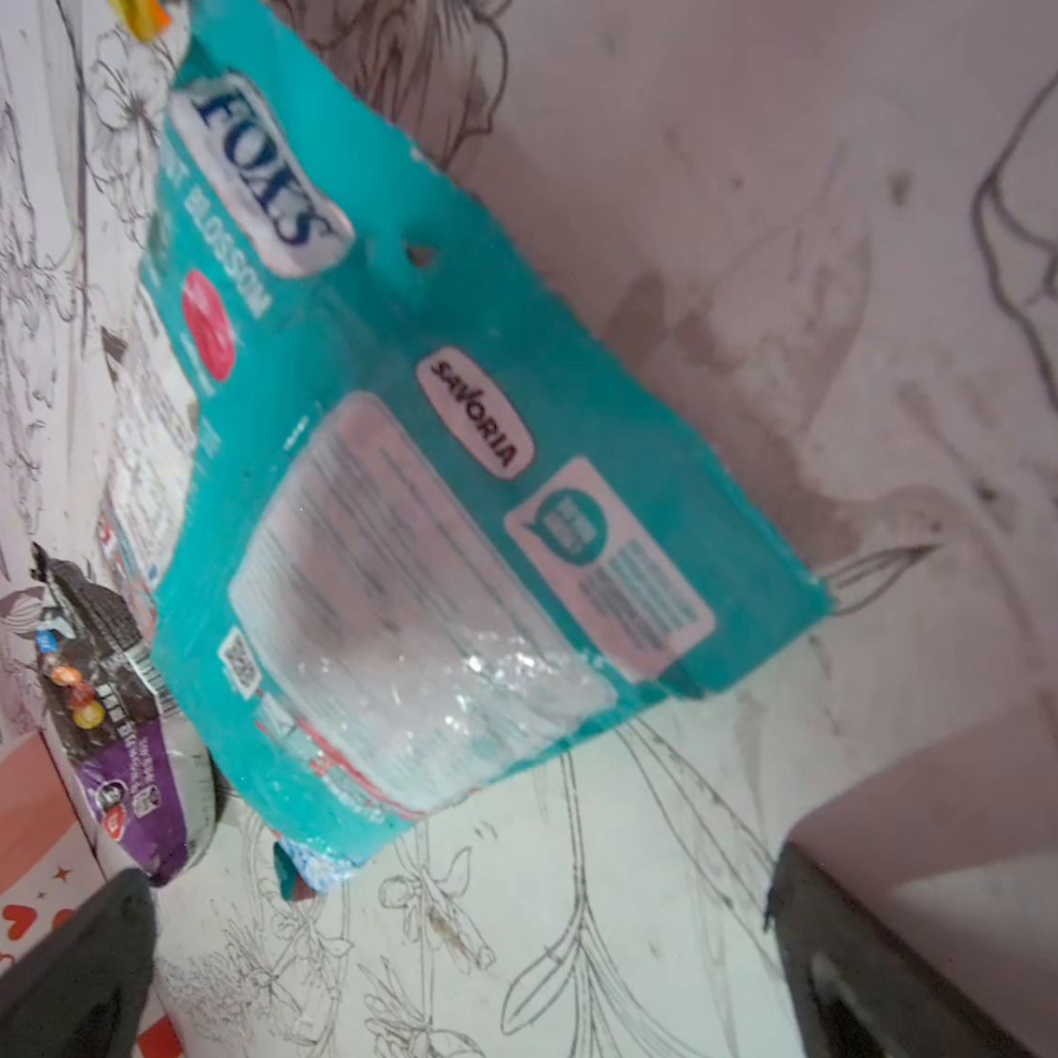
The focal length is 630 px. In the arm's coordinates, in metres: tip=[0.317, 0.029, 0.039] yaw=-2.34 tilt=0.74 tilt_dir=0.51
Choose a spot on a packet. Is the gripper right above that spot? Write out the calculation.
Packet: at (445, 553)
Going straight down, the gripper lands at: (582, 798)
Gap right in the image ≈ -0.011 m
Gap up in the image ≈ 0.049 m
Image right, in the arm's axes = (cos(yaw), sin(yaw)) = (cos(-2.34), sin(-2.34)) = (-0.696, -0.718)
Image up, in the arm's axes = (-sin(yaw), cos(yaw)) = (0.718, -0.696)
Move = gap right × image right + gap up × image up = -0.011 × (-0.696, -0.718) + 0.049 × (0.718, -0.696) = (0.043, -0.026) m
New position = tip + move = (0.317, 0.029) + (0.043, -0.026) = (0.360, 0.003) m
Length of the move = √(0.043² + (-0.026)²) = 0.050 m
Lined up (within 0.02 m)? 0.050 ≥ 0.02, so no
